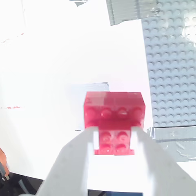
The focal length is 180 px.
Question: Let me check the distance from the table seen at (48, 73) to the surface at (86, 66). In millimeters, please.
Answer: 59 mm.

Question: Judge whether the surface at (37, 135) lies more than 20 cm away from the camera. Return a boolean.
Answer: True

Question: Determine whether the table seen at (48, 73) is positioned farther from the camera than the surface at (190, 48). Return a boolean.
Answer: True

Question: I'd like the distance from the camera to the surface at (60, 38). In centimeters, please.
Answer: 21.9 cm.

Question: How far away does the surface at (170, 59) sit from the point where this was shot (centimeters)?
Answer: 18.4 cm.

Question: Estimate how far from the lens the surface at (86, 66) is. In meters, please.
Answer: 0.220 m.

